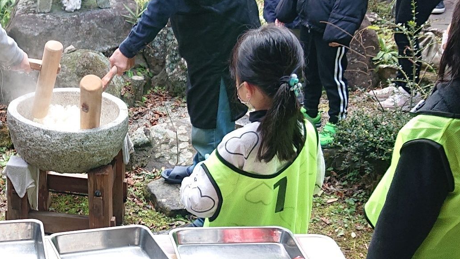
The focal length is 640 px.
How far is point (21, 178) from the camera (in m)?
3.84
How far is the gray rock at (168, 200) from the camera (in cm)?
454.7
